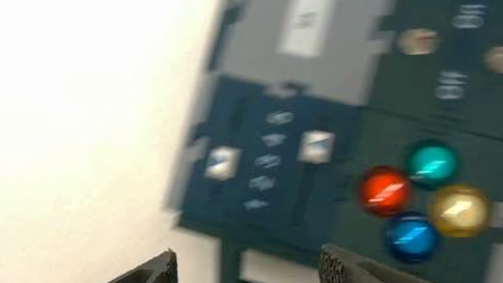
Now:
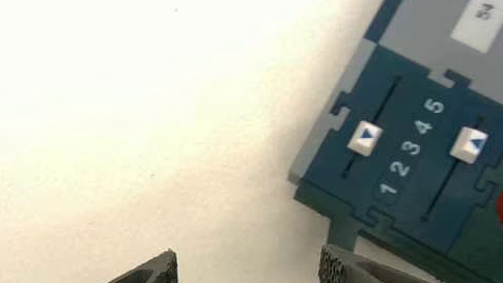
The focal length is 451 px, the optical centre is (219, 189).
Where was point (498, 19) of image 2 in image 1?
[319, 24]
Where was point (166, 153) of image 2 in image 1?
[74, 211]
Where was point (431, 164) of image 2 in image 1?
[290, 171]
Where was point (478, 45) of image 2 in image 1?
[308, 51]
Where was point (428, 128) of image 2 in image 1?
[284, 137]
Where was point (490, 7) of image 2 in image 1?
[311, 15]
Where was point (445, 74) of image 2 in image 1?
[287, 84]
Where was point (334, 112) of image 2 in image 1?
[193, 144]
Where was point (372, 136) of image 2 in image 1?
[228, 159]
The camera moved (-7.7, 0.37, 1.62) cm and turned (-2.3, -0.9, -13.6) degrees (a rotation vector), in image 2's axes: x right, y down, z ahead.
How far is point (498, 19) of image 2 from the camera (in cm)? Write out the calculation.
In image 1: (319, 24)
Lens distortion: small
Without the rotation = (319, 24) rotated by (2.3, 0.9, 13.6) degrees = (367, 32)
Shift in x = 367 - 498 = -131 px
Pixels from centre = 367 - 219 = 148 px
Depth = (focal length * move right - pixels from centre * move ahead) / shift = (451 * (-7.7) - 148 * 1.62) / (-131) = (-3472.7 - 239.76) / (-131) = -3712.46 / (-131) = 28.3 cm
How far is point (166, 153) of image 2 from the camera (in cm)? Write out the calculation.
In image 1: (74, 211)
Lens distortion: small
Without the rotation = (74, 211) rotated by (2.3, 0.9, 13.6) degrees = (83, 159)
Shift in x = 83 - 166 = -83 px
Pixels from centre = 83 - 219 = -136 px
Depth = (focal length * move right - pixels from centre * move ahead) / shift = (451 * (-7.7) - (-136) * 1.62) / (-83) = (-3472.7 - (-220.32)) / (-83) = -3252.38 / (-83) = 39.2 cm
